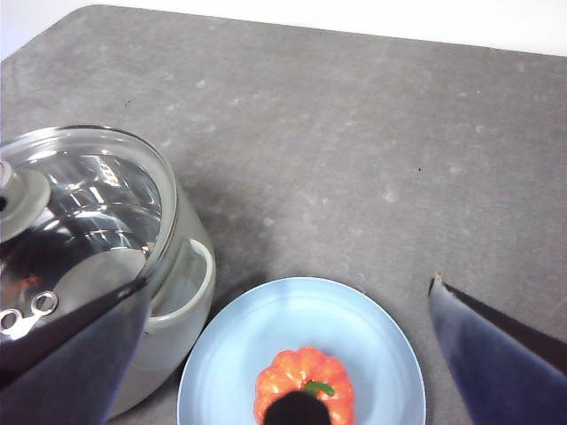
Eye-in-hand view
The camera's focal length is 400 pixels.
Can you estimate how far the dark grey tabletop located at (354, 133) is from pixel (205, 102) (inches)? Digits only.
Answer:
9.5
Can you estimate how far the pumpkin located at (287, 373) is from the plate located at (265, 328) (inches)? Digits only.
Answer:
3.3
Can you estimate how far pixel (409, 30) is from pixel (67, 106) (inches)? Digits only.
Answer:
22.5
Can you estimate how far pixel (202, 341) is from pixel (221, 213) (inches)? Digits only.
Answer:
6.4
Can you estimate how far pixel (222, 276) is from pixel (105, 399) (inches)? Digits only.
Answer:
12.8
